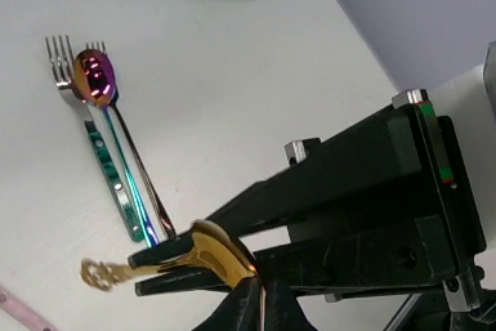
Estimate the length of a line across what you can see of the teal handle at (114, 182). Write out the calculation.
True span ≈ 12.7 cm
Opposite edges: (89, 121), (140, 241)
Span in the image = √((140 - 89)² + (241 - 121)²) = 130 px
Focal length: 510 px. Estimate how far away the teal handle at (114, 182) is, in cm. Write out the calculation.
Distance = focal length · true span / span in the image = 510 · 12.7 / 130 = 49.8 cm
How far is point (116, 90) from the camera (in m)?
0.508
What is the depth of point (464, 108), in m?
0.166
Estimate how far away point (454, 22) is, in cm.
69.0
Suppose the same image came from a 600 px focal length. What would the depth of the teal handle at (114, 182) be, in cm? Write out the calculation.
Distance = focal length · true span / span in the image = 600 · 12.7 / 130 = 58.6 cm
